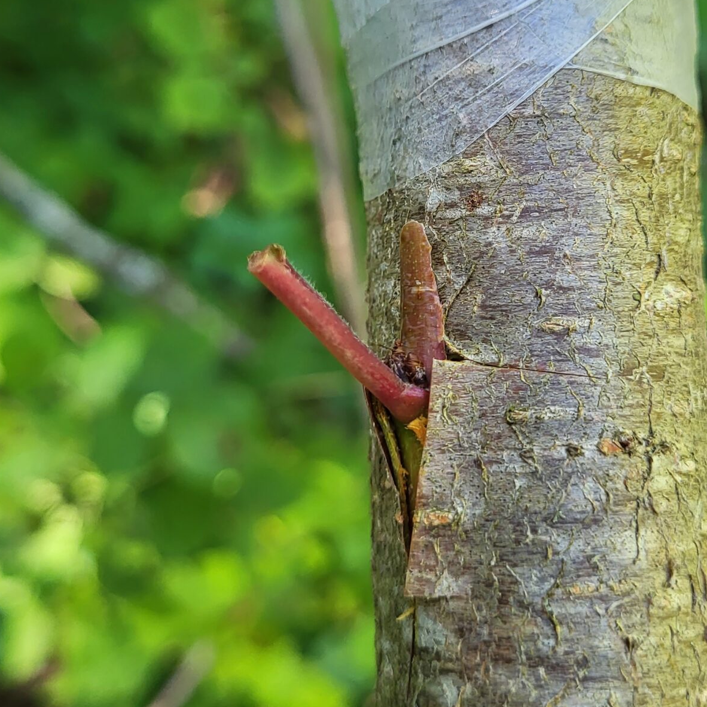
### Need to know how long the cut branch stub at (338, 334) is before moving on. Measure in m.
0.017

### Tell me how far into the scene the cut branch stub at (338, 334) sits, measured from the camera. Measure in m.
0.074

